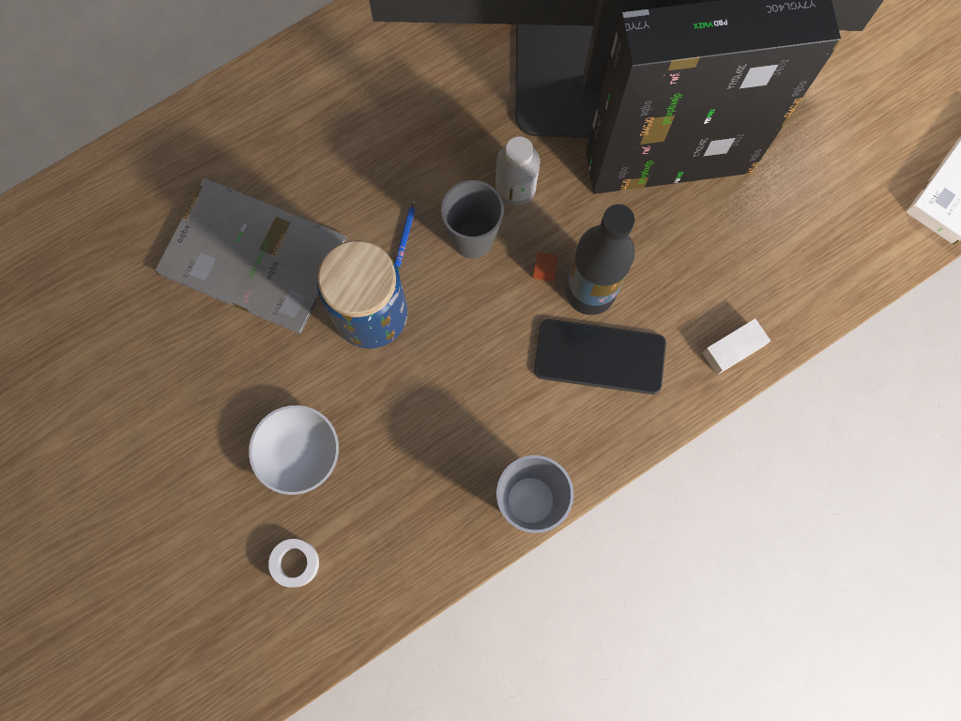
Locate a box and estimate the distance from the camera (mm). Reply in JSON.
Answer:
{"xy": [704, 88], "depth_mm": 941}

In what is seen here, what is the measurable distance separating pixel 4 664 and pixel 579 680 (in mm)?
1010

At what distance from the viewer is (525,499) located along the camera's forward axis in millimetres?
1084

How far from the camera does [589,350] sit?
3.667 ft

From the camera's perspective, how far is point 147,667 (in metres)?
1.046

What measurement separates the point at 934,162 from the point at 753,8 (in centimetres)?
42.5

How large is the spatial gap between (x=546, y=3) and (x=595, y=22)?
60mm

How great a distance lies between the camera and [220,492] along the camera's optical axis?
108.8cm

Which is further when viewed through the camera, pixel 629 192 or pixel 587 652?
pixel 587 652

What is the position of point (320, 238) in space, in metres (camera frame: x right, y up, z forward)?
(-0.188, 0.143, 1.144)

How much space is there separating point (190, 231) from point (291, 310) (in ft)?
0.511

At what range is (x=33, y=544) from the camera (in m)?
1.075

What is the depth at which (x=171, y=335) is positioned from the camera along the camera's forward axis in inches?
44.41

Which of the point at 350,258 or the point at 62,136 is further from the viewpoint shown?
the point at 62,136

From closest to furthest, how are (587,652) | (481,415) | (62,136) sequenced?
(481,415) → (587,652) → (62,136)

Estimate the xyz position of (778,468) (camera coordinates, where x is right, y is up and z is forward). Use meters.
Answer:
(0.560, -0.204, 1.827)

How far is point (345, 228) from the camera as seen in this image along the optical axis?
45.60 inches

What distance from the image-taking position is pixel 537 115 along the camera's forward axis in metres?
1.181
